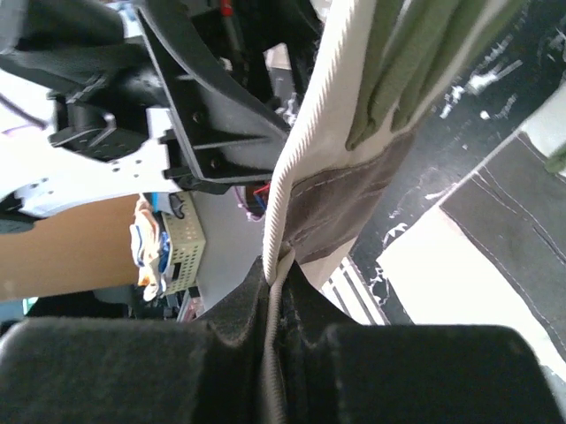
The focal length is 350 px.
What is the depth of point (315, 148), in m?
0.105
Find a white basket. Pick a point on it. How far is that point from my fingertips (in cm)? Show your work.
Where the fingertips would meet: at (277, 261), depth ≈ 14.9 cm
White basket: at (187, 240), depth ≈ 78.0 cm
Ahead = object depth - fingertip depth = 78.0 - 14.9 = 63.1 cm
Right of the fingertips ≈ -21.3 cm
Down from the fingertips ≈ 3.6 cm
Distance = √(ahead² + right² + down²) = √(63.1² + (-21.3)² + 3.6²) = 66.7 cm
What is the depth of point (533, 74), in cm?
22.6
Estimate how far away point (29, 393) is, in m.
0.029
